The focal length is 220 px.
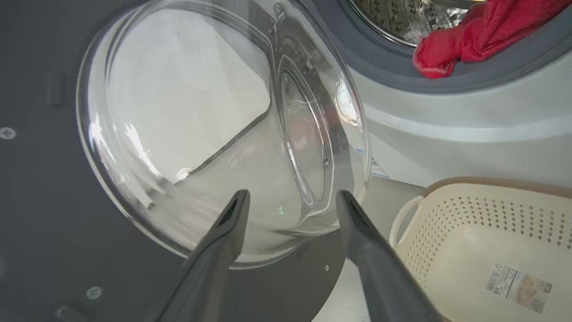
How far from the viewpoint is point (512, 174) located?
0.973 ft

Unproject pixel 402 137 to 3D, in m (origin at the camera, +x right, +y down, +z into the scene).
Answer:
(0.216, -0.075, 0.400)

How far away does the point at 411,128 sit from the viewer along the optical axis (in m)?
0.373

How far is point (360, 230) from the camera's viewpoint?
78mm

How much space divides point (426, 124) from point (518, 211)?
0.640ft

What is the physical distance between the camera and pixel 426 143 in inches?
14.76

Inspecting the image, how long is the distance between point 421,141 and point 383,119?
2.96 inches

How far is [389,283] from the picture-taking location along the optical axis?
0.062 m

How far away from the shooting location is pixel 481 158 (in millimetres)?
318

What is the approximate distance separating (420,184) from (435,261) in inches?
6.68

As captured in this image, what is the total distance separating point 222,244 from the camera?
0.076m

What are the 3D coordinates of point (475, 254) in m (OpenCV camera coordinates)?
(0.350, 0.141, 0.388)

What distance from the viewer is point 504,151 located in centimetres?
28.6

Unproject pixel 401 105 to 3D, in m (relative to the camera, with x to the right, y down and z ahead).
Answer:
(0.188, -0.117, 0.351)

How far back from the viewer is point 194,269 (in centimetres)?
6.5

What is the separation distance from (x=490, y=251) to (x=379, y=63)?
39.0 cm

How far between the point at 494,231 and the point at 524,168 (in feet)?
0.471
